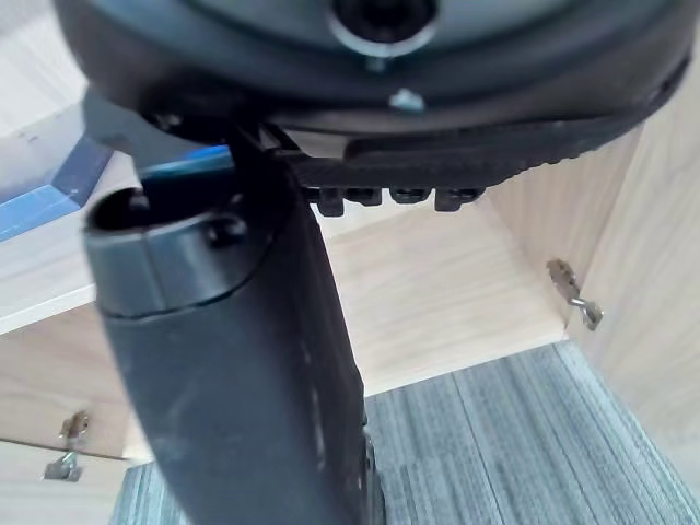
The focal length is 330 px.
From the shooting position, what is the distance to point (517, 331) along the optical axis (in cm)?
50.1

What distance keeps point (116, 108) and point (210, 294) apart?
3.8cm

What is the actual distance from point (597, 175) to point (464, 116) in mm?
315

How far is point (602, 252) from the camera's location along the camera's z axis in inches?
12.95

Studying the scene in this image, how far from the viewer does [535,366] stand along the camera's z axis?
21.18 inches

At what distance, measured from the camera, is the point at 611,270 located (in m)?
0.326

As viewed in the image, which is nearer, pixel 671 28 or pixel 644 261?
pixel 671 28

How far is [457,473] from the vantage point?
0.492m

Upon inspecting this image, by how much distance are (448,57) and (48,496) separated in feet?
2.611

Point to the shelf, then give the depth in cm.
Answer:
(44, 279), 33.2 cm

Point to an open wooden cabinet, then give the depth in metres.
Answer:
(438, 295), 0.563 metres

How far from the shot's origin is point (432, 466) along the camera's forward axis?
505 millimetres

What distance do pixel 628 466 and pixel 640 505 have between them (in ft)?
0.152

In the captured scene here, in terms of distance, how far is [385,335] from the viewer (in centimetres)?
55.5

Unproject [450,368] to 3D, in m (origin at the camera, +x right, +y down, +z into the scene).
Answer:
(0.143, 0.156, 0.511)

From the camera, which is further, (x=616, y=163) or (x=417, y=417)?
(x=417, y=417)

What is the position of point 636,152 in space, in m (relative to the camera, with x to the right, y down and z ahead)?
(0.204, -0.084, 0.241)

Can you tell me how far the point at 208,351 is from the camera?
44 millimetres

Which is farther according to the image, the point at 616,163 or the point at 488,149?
the point at 616,163
